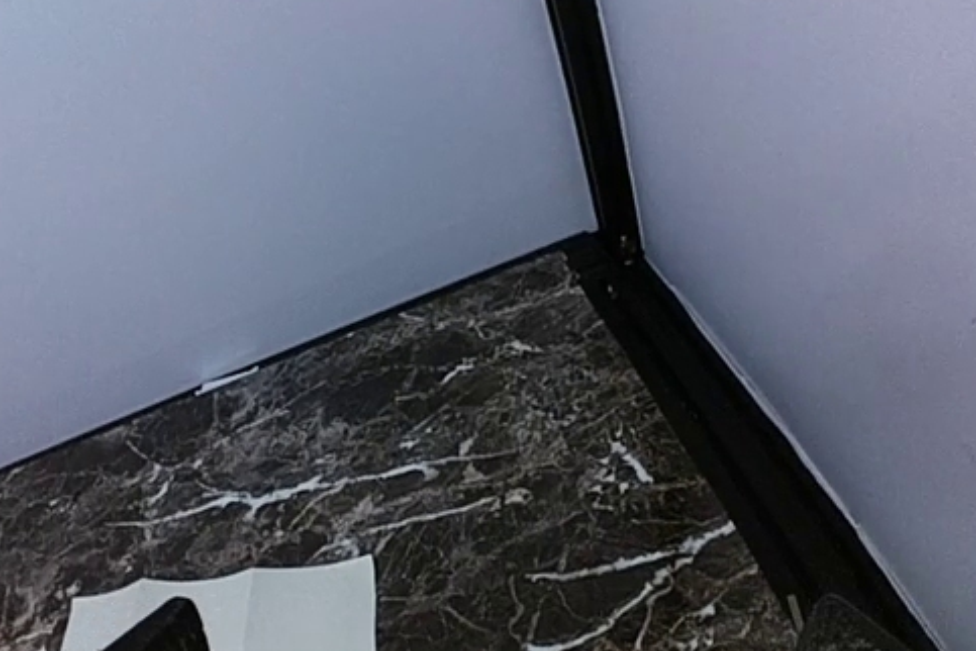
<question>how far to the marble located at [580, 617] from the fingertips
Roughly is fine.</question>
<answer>0.27 m</answer>
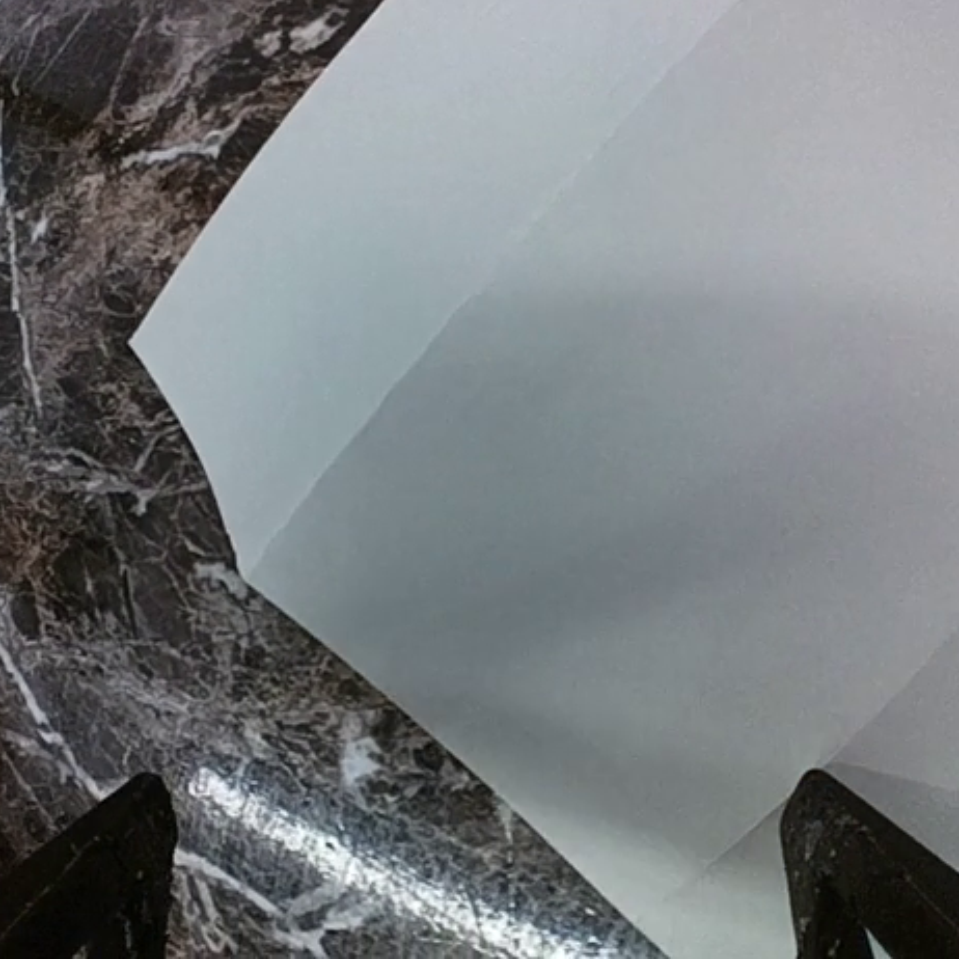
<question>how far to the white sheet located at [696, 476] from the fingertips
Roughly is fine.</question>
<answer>0.06 m</answer>
